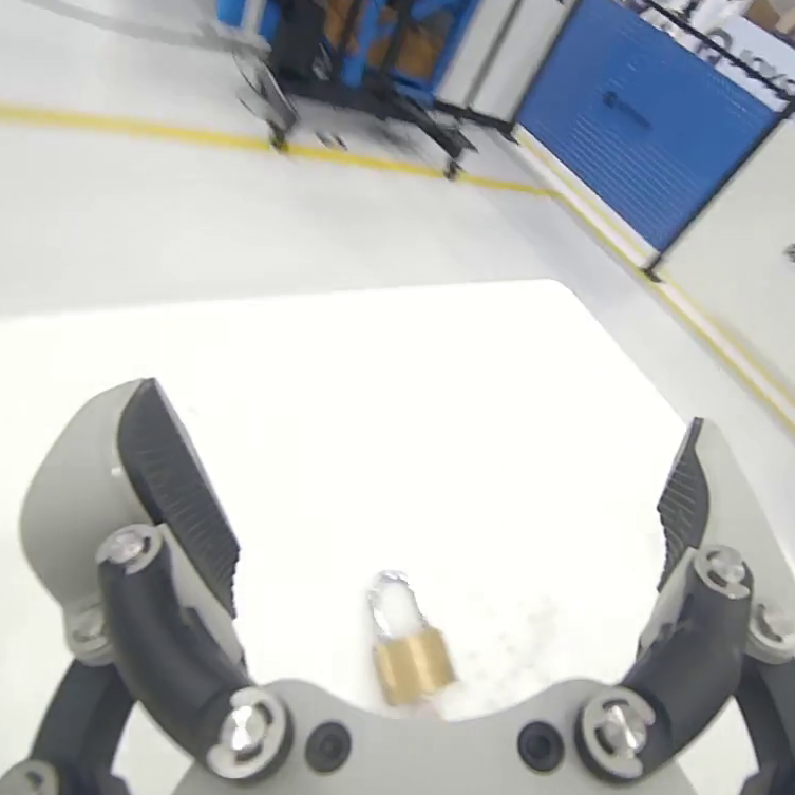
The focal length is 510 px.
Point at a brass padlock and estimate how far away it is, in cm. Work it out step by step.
Location: (412, 663)
Endpoints: (384, 572), (423, 697)
Size in the image = √((423 − 384)² + (697 − 572)²) = 131 px
Actual size ≈ 7.8 cm
Depth = focal length × actual size / size in the image = 510 × 7.8 / 131 = 30.4 cm
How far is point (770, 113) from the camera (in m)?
2.38
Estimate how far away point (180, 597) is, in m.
0.08
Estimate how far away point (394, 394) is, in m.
0.44
